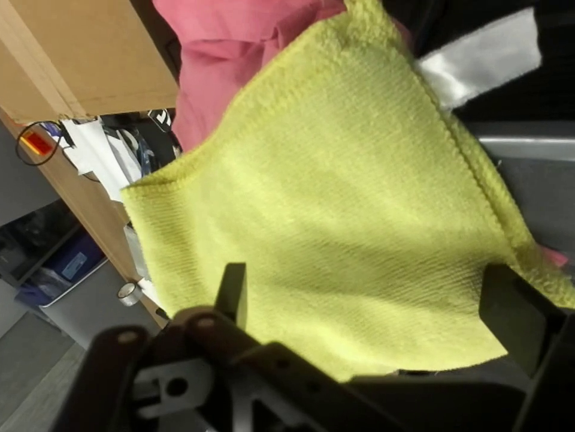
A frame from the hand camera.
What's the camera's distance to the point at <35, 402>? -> 3.287 m.
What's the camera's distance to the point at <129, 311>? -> 2.028 m.
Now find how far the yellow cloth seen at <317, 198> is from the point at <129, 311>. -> 2.058 m.
